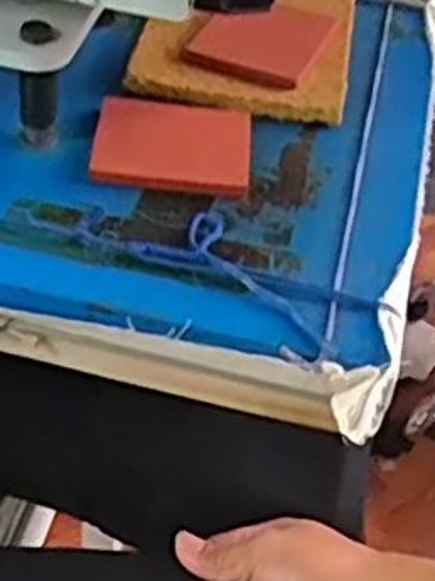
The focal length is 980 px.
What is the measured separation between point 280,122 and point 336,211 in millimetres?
94

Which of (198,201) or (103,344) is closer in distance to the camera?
(103,344)

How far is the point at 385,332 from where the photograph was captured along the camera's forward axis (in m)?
0.493

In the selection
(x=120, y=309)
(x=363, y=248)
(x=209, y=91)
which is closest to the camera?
(x=120, y=309)

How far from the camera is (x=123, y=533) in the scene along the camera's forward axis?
639mm

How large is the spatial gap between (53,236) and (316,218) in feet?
0.482

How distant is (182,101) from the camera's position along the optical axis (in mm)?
623

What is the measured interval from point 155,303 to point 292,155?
0.159m

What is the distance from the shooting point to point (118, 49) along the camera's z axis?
0.614 metres

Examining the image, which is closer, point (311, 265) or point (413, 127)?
point (311, 265)

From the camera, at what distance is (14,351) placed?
1.700ft

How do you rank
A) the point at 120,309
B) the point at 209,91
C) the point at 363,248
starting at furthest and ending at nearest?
the point at 209,91, the point at 363,248, the point at 120,309

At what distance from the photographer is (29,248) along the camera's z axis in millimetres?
512

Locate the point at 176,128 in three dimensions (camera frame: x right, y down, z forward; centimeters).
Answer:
(-2.5, -9.7, 59.5)

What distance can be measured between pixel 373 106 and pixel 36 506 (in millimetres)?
345

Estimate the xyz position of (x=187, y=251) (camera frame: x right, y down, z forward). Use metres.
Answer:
(-0.016, -0.020, 0.516)

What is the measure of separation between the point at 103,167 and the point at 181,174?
0.045 m

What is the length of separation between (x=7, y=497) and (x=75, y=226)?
21.6 centimetres

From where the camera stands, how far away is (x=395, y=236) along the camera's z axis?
0.549m

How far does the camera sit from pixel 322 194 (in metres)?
0.573

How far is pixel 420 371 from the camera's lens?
2.005 metres

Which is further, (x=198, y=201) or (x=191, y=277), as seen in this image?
(x=198, y=201)

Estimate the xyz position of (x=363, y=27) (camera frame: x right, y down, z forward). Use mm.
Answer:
(103, -187, 714)
